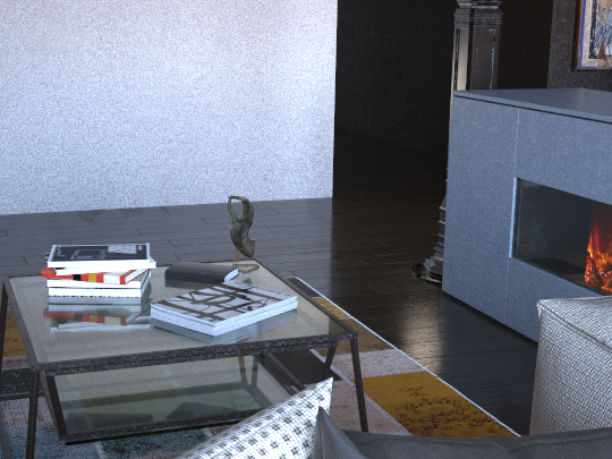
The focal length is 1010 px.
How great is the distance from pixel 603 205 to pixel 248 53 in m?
3.11

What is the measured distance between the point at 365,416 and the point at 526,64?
4921 mm

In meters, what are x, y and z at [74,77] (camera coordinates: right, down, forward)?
(-1.29, -0.85, 5.56)

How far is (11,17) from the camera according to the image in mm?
5370

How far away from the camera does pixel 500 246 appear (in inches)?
148

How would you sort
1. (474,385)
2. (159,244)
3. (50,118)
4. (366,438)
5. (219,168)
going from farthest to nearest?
(219,168), (50,118), (159,244), (474,385), (366,438)

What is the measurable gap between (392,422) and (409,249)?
2.15 m

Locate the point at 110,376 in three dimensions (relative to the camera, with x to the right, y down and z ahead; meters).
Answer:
(-0.52, 0.39, 2.65)

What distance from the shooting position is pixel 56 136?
5588 millimetres

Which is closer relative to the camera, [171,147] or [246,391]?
[246,391]

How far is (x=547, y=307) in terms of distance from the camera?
182 cm

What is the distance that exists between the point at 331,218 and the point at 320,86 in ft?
3.00

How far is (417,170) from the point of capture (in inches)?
290

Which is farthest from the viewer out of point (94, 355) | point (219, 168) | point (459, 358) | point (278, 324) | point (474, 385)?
point (219, 168)

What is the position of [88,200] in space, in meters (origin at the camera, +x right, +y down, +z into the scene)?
(-1.25, -0.17, 5.73)

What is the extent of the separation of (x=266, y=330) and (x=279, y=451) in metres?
1.37

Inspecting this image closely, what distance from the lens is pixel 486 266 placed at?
3.86 m

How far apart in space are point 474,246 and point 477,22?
0.96 m

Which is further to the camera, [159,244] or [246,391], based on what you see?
[159,244]

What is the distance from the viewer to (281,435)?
104 cm

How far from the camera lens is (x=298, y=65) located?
6018 millimetres

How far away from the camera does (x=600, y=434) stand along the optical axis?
1150mm

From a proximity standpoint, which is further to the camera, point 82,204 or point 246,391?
point 82,204
